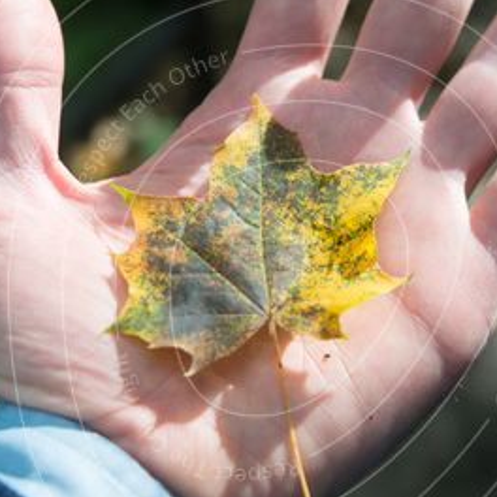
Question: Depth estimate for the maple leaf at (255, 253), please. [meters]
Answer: 0.398 m

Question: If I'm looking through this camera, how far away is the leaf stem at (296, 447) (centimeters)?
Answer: 40.0 cm

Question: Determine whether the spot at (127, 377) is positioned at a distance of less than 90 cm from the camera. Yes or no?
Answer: yes

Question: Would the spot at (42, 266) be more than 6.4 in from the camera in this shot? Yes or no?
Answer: yes

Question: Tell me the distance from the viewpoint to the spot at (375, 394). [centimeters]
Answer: 41.3 cm

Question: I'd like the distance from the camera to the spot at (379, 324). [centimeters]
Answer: 41.6 cm

